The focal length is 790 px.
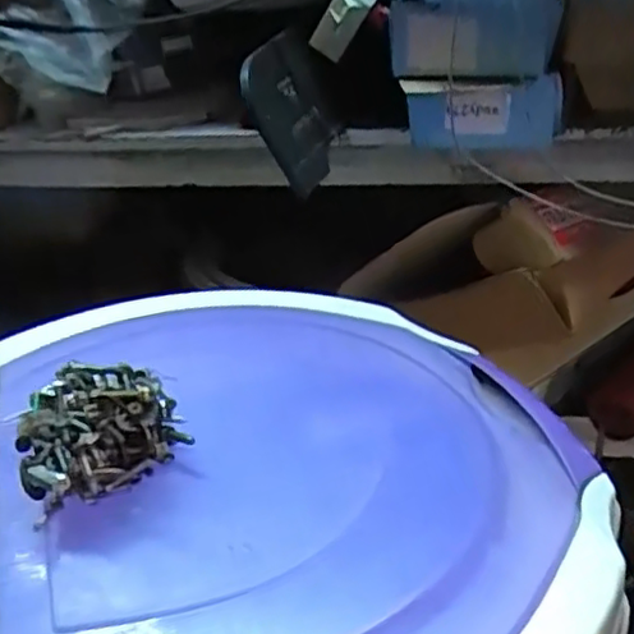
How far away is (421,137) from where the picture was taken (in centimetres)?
63.7

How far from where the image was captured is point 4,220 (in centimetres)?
84.9

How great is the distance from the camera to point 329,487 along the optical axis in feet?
1.243

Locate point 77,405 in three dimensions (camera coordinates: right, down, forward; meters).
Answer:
(-0.112, 0.042, 0.380)

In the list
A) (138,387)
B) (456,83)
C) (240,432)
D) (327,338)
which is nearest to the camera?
(138,387)

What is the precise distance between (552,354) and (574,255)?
0.298 ft

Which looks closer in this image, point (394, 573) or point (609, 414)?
point (394, 573)

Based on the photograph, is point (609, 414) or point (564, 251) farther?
point (609, 414)

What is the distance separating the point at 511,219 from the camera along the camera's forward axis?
63.2 cm

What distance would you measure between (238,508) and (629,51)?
443 mm

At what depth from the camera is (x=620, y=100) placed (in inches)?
23.65

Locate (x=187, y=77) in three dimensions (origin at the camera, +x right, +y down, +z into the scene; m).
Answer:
(-0.124, -0.230, 0.766)

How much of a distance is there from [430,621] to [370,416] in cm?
13.7

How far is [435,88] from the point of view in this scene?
0.573 meters

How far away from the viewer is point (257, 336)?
505 mm

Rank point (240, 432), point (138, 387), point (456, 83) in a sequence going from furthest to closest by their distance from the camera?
point (456, 83)
point (240, 432)
point (138, 387)

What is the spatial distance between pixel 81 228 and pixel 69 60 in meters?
0.221

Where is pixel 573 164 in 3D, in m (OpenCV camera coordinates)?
(0.218, -0.130, 0.656)

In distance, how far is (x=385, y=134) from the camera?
659mm

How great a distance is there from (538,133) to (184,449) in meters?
0.377

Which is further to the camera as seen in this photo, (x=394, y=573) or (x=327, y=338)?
(x=327, y=338)

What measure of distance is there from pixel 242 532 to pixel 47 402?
113 mm

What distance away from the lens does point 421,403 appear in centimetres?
45.5
